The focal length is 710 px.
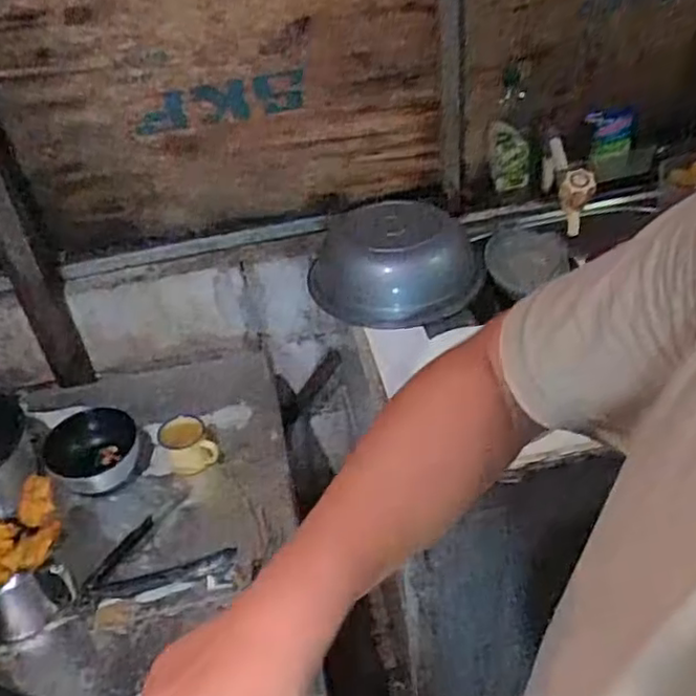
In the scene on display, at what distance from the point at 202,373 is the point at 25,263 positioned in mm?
394

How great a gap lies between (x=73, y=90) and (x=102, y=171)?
0.16 metres

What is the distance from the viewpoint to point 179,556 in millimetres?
1033

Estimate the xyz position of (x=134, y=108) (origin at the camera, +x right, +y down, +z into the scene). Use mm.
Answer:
(-368, -413, 1225)

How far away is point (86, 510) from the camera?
111.4 centimetres

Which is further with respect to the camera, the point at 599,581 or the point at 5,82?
the point at 5,82

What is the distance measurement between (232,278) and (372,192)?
1.096ft

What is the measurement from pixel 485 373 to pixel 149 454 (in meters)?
0.92

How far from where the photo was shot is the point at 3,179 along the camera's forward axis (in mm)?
1242

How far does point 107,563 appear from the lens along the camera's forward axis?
1031mm

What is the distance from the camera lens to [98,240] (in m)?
1.39

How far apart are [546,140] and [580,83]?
0.12 metres

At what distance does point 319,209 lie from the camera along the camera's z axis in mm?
1446

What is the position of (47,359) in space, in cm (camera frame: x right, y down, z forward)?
(-61.0, 2.2, 144.3)

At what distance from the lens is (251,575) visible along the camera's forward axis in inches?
40.10

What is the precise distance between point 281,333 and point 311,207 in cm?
27.5

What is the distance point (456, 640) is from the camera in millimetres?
1179

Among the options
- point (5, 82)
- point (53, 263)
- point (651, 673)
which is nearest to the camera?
point (651, 673)

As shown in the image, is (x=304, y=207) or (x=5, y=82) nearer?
(x=5, y=82)

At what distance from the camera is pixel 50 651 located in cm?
95.9

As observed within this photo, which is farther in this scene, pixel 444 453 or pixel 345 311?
pixel 345 311

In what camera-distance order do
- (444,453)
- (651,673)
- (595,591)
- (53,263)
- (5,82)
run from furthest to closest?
(53,263)
(5,82)
(444,453)
(595,591)
(651,673)

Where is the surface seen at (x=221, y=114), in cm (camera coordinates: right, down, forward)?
(-22.8, -42.1, 128.3)
